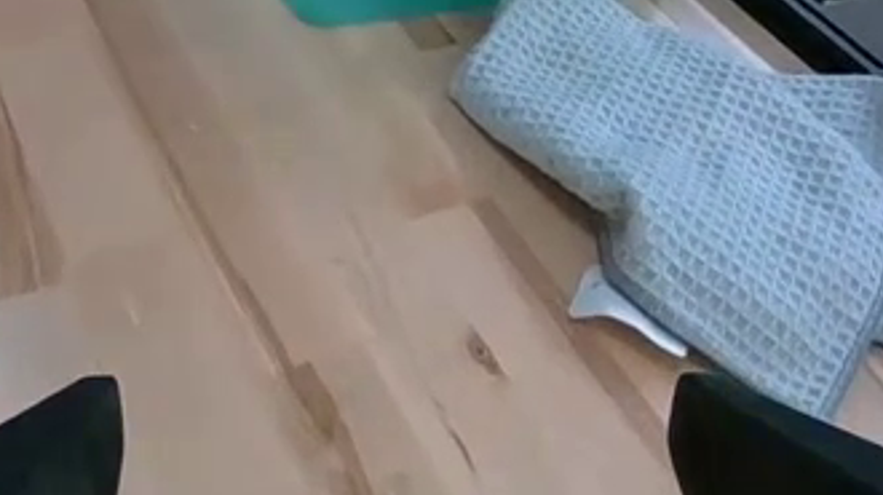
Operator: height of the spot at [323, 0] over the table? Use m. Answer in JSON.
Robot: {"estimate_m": 0.015}
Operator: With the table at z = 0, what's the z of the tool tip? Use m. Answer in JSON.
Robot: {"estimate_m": 0.170}
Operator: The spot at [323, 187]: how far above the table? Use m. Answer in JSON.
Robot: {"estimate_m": 0.000}
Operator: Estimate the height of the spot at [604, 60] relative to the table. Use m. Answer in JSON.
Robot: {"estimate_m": 0.025}
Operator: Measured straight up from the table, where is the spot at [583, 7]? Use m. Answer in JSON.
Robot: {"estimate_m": 0.027}
